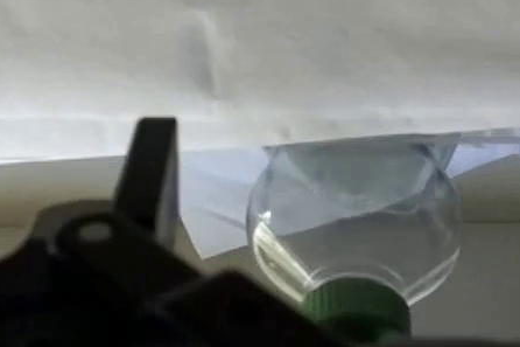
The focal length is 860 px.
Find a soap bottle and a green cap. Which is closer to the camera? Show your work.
Soap bottle: pixel (355, 220), depth ≈ 24.5 cm
Green cap: pixel (358, 307), depth ≈ 21.9 cm
Depths: 21.9 < 24.5
Answer: green cap
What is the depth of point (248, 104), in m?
0.216
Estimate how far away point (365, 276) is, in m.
0.233
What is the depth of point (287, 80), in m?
0.209
